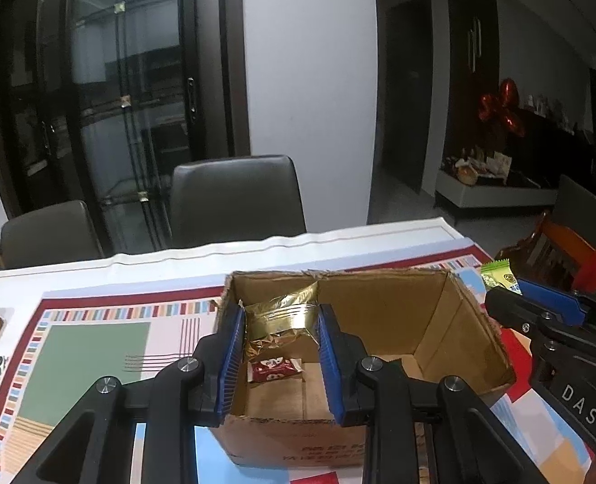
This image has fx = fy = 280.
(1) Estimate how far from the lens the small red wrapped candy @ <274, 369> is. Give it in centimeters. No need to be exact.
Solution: about 30 cm
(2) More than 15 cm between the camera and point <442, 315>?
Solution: yes
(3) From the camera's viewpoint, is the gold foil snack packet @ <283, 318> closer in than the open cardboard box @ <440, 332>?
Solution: yes
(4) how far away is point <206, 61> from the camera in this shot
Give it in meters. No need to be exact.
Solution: about 1.01 m
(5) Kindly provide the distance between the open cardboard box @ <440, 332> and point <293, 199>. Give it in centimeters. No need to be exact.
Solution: about 60 cm
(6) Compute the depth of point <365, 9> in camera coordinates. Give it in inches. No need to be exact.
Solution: about 36 in
